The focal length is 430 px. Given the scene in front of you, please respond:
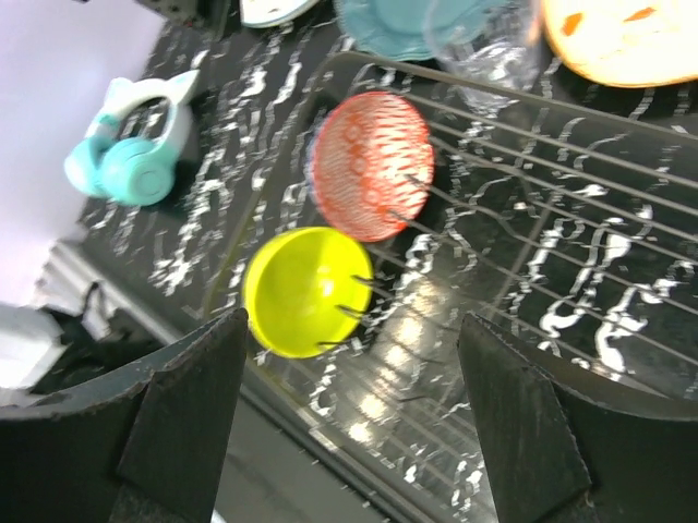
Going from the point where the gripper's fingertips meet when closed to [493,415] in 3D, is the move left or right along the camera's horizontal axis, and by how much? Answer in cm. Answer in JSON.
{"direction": "right", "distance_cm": 3.8}

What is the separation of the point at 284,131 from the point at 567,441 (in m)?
0.48

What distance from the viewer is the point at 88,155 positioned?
551mm

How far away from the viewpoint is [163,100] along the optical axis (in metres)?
0.61

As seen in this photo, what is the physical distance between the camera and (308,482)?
1.356ft

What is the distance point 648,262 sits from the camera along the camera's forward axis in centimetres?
31.7

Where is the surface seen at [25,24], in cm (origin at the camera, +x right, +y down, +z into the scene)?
(-41.8, -30.8, 54.0)

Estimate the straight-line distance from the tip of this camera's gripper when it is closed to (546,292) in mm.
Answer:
249

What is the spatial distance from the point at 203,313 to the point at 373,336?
0.731 feet

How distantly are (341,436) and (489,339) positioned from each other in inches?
13.02

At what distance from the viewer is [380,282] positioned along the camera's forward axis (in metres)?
0.41

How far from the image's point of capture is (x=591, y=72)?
0.34 meters

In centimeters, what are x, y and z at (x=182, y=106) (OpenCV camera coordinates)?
(-22.4, -21.0, 55.7)

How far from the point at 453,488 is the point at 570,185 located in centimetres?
27.0

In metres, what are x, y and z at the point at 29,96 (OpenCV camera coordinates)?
(-0.440, -0.231, 0.575)

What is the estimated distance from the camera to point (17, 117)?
575 millimetres

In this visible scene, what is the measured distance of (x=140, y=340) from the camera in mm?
535

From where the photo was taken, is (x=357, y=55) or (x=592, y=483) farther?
(x=357, y=55)

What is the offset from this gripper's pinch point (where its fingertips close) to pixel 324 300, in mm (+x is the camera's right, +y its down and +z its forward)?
(-24, 11, 231)

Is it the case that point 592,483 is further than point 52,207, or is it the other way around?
point 52,207

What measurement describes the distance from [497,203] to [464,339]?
0.861ft

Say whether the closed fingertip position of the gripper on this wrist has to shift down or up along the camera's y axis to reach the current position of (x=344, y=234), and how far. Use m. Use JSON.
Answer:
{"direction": "up", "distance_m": 0.045}

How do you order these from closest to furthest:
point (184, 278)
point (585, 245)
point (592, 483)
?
1. point (592, 483)
2. point (585, 245)
3. point (184, 278)

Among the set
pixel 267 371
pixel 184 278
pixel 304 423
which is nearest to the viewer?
pixel 304 423

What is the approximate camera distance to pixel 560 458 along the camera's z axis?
7.5 centimetres

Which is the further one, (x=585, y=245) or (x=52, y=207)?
(x=52, y=207)

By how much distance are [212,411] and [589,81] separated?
39.0 centimetres
